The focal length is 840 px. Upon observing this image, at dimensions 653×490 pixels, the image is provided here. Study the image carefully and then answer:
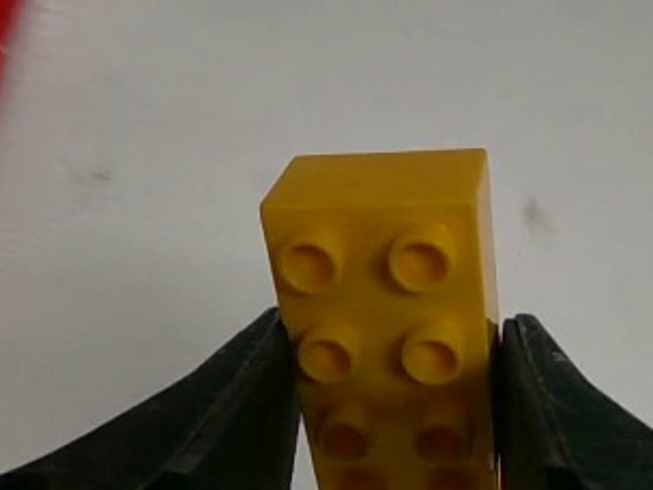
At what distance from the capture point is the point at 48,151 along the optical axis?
0.302 metres

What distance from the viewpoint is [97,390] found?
31.9cm

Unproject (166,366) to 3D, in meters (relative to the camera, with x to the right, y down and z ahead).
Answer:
(-0.060, 0.046, 0.328)

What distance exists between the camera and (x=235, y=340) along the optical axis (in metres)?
0.129

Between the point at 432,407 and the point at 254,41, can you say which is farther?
the point at 254,41

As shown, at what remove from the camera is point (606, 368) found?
0.412 metres

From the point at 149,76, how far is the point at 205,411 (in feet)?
0.761

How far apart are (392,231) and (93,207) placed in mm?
213

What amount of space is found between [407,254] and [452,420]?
0.029 meters

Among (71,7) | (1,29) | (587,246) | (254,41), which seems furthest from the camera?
(587,246)

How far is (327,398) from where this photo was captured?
0.135 meters

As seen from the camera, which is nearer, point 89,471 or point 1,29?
point 89,471

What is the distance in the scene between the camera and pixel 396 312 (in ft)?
0.407

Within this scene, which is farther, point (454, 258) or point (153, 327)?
point (153, 327)

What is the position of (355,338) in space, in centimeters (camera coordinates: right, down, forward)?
(0.5, 1.4, 12.8)

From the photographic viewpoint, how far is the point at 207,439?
0.298ft

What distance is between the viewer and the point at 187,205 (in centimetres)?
32.3

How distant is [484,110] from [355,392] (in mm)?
256

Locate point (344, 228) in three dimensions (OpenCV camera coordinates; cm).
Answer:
(0.3, -0.2, 11.9)

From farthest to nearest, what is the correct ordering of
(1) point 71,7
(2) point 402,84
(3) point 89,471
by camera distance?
(2) point 402,84
(1) point 71,7
(3) point 89,471

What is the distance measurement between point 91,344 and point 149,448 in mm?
238

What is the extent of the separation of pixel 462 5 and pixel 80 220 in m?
0.179

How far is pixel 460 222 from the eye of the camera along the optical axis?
0.379 ft
